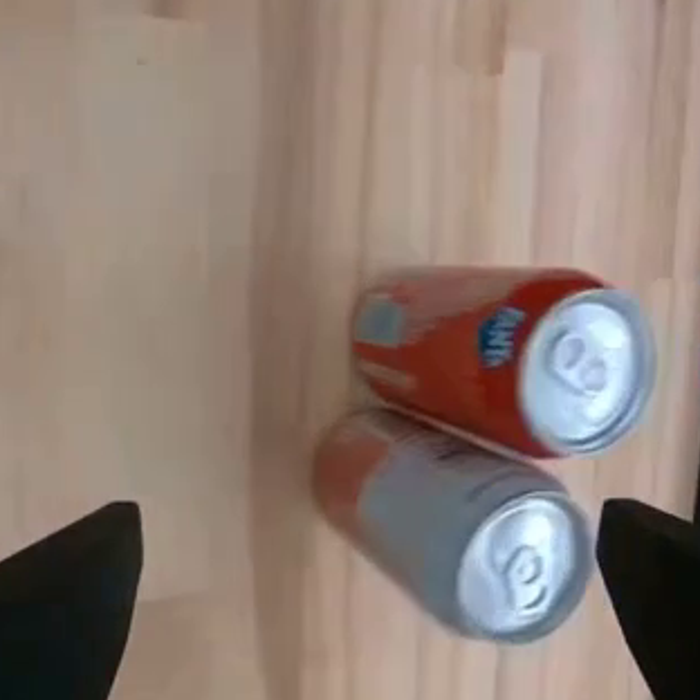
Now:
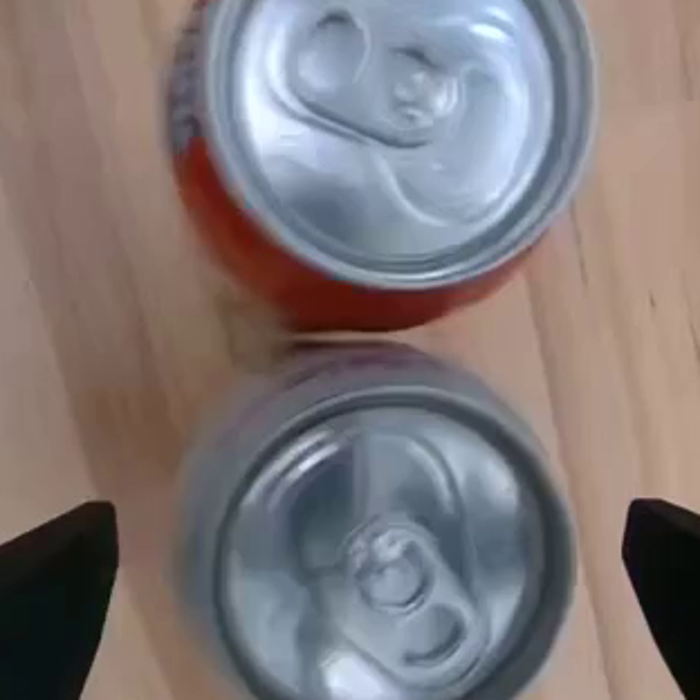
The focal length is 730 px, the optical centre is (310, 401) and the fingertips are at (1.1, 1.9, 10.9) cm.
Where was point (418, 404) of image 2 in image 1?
[549, 498]
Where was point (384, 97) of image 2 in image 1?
[586, 379]
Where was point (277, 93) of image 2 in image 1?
[552, 373]
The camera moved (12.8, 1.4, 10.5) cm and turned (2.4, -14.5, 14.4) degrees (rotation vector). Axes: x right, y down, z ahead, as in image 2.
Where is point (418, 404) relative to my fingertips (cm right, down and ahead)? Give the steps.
Same point in image 1: (549, 498)
Lens distortion: small
With the camera's turn undone = (549, 498) rotated by (-2.4, 14.5, -14.4) degrees = (802, 447)
Disparity in x = 802 - 418 = 384 px
Pixels from centre = 802 - 310 = 492 px
Depth = (focal length * move right - pixels from centre * move ahead) / disparity = (730 * 12.8 - 492 * 10.5) / 384 = (9344 - 5166) / 384 = 4178 / 384 = 10.9 cm
Right of the camera = (x - centre x) * depth / focal length = (418 - 310) * 10.9 / 730 = 1.6 cm
Down from the camera = (y - centre y) * depth / focal length = (404 - 401) * 10.9 / 730 = 0.0 cm
Offset = (right, down, depth) - fingertips = (1.6, 0.0, 10.9) - (1.1, 1.9, 10.9) = (0.5, -1.9, 0.0) cm
Is that point where the fingertips would close? maybe
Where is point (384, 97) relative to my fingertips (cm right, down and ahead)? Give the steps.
Same point in image 1: (586, 379)
Lens distortion: small
With the camera's turn undone = (586, 379) rotated by (-2.4, 14.5, -14.4) degrees = (809, 306)
Disparity in x = 809 - 384 = 425 px
Pixels from centre = 809 - 310 = 499 px
Depth = (focal length * move right - pixels from centre * move ahead) / disparity = (730 * 12.8 - 499 * 10.5) / 425 = (9344 - 5239.5) / 425 = 4104.5 / 425 = 9.7 cm
Right of the camera = (x - centre x) * depth / focal length = (384 - 310) * 9.7 / 730 = 1.0 cm
Down from the camera = (y - centre y) * depth / focal length = (97 - 401) * 9.7 / 730 = -4.0 cm
Offset = (right, down, depth) - fingertips = (1.0, -4.0, 9.7) - (1.1, 1.9, 10.9) = (-0.1, -5.9, -1.2) cm
Is that point where the fingertips would close? no
